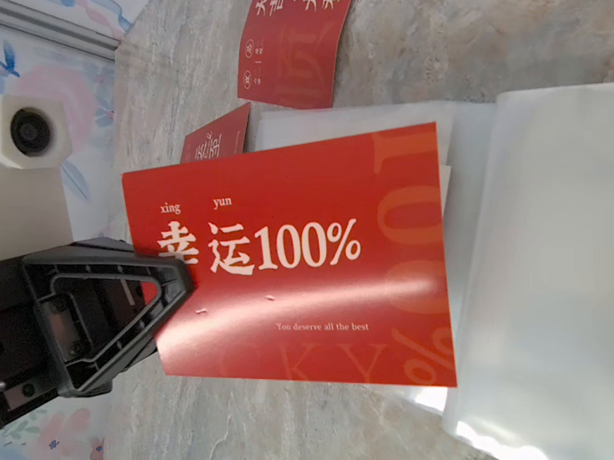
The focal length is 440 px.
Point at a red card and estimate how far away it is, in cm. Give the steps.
Pixel: (304, 232)
Edges: (279, 149), (297, 379)
Size in the image = sqrt((297 - 279)**2 + (379 - 149)**2) = 231 px
Real size ~ 8.7 cm
Distance from the camera = focal length * real size / size in the image = 440 * 8.7 / 231 = 16.6 cm
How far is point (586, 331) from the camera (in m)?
0.17
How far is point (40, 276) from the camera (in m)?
0.21
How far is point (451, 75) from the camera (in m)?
0.24
